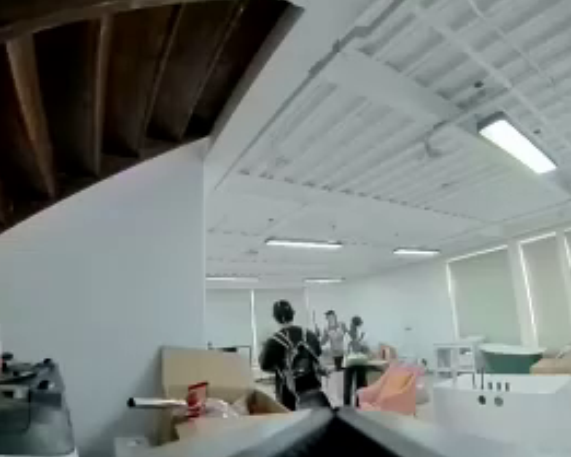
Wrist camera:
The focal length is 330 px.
From the camera's viewpoint, the farther of the surface at (68, 331) and the surface at (567, 399) is the surface at (567, 399).
Subtracting the depth of the surface at (554, 379) from that of the surface at (379, 248) gives 3.05 m.
Looking through the camera, the surface at (184, 429) is about 1.13 m away.
The distance between the lens and the surface at (405, 204) is 4.07 m.
The distance between the lens and the surface at (276, 81) is 1.58 m.
The direct distance between the surface at (68, 331) and the surface at (379, 248) works out to 5.05 m.
